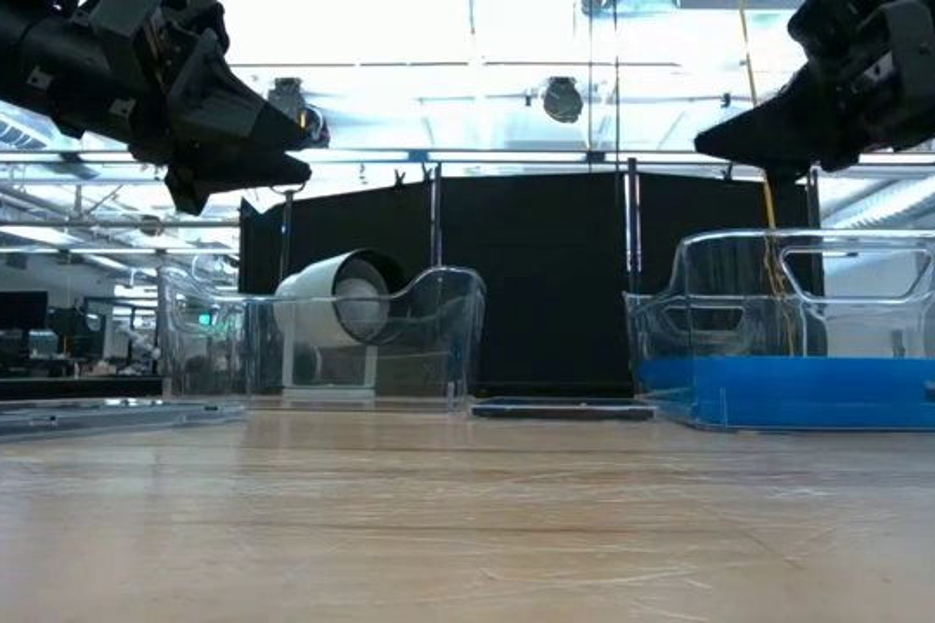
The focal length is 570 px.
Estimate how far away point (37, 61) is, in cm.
30.7
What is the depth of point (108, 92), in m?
0.315
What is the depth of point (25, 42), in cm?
30.5
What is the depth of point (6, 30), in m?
0.304
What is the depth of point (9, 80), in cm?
31.1
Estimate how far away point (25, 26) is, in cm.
30.7
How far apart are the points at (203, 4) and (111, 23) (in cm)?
10.8
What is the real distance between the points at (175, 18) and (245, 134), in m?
0.089
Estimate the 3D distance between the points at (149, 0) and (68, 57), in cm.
8.7
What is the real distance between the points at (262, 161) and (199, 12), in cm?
9.4
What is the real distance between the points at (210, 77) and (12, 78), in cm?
10.4
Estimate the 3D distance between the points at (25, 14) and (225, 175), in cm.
12.5
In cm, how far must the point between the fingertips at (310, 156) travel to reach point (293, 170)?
2.1
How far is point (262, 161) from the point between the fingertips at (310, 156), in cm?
3.8
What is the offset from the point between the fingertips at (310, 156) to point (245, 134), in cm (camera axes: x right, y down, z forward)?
-2.4, -0.2, -4.0
